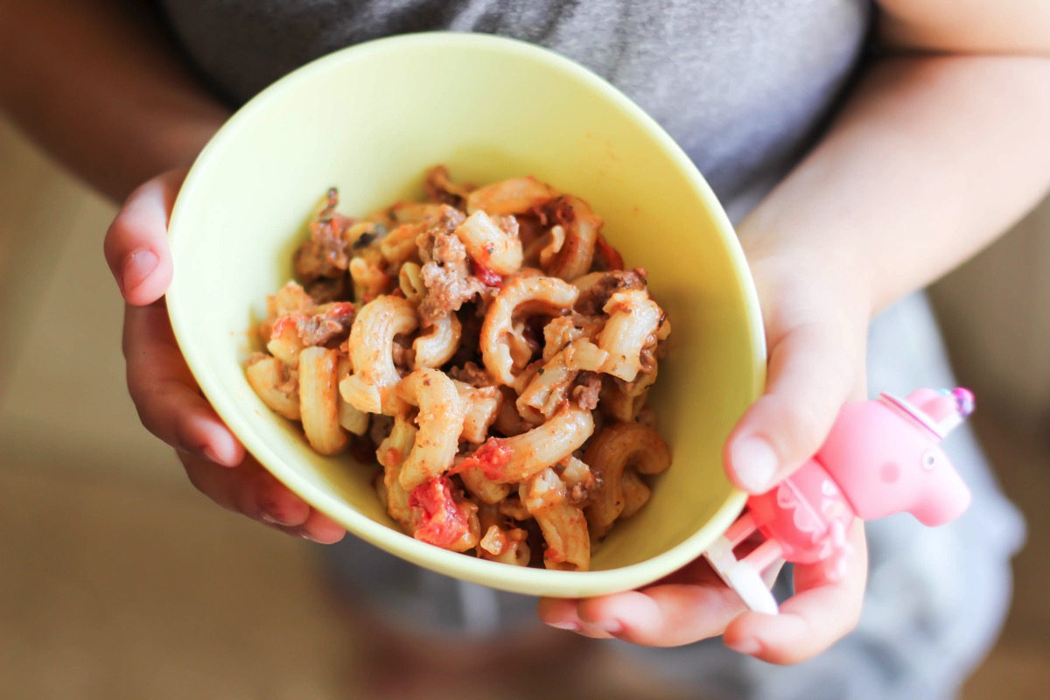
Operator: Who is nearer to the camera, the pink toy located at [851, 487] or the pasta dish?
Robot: Looks like the pink toy.
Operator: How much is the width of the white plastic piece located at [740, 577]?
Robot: 10 millimeters, roughly.
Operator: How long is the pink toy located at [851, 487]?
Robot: It's about 60 millimeters long.
